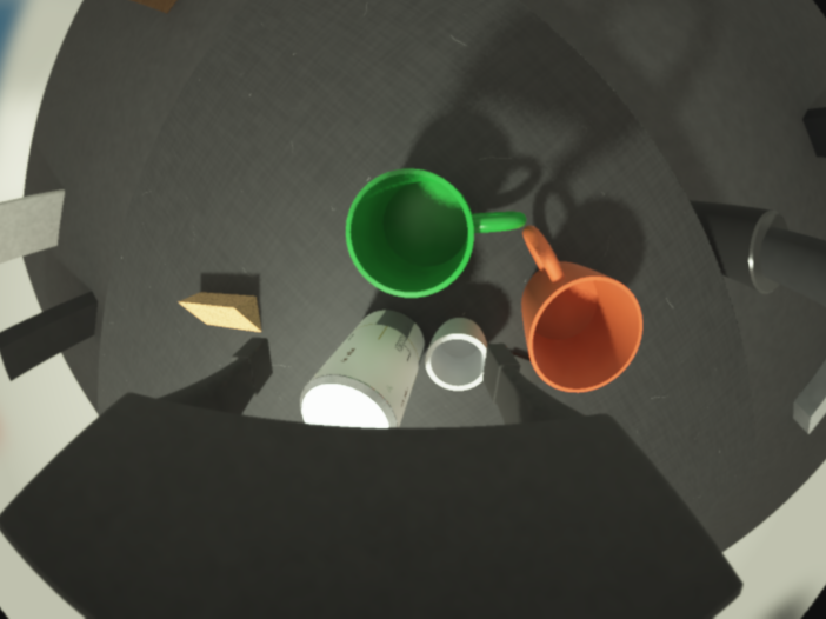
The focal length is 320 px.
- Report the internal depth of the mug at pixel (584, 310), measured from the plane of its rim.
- Roughly 72mm
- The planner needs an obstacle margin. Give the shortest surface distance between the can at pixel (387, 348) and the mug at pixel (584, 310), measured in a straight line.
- Roughly 85mm
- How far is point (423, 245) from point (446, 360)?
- Roughly 104mm
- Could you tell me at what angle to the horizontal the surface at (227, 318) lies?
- Roughly 42°
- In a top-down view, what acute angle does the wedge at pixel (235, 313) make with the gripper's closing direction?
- Roughly 2°
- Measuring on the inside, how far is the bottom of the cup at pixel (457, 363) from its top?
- Roughly 42mm
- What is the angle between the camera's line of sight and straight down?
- Roughly 22°
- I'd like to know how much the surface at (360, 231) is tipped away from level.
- Roughly 90°
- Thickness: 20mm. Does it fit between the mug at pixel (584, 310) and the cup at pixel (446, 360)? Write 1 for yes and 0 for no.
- 1
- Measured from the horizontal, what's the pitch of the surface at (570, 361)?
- Roughly 85°
